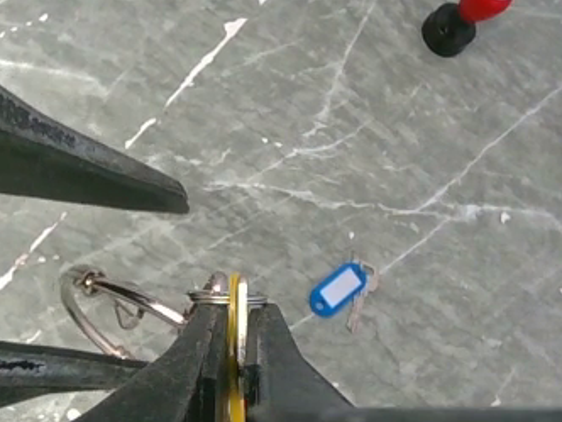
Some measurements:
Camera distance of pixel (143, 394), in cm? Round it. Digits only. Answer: 9
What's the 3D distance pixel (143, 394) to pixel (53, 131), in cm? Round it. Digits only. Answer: 8
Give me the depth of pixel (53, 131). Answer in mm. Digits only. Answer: 151
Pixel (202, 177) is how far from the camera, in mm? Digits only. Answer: 460
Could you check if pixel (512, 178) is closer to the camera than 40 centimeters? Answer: No
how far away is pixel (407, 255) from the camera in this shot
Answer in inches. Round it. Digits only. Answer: 20
